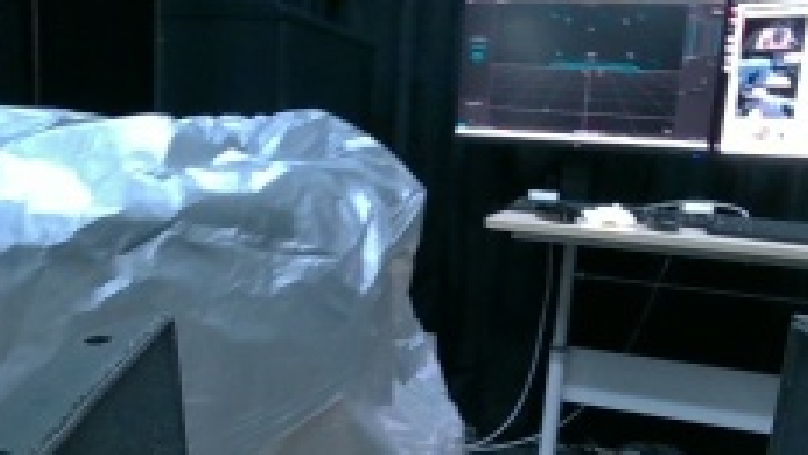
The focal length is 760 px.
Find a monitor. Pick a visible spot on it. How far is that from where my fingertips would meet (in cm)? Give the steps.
Where the fingertips would meet: pixel (471, 344), depth ≈ 11.2 cm
Monitor: pixel (589, 64), depth ≈ 177.3 cm
Ahead = object depth - fingertip depth = 177.3 - 11.2 = 166.1 cm
Right of the fingertips ≈ 40.6 cm
Down from the fingertips ≈ -55.6 cm
Straight-line distance = √(ahead² + right² + down²) = √(166.1² + 40.6² + (-55.6)²) = 179.8 cm
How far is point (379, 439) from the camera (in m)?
0.165
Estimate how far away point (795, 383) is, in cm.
9.4
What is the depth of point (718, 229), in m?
1.508
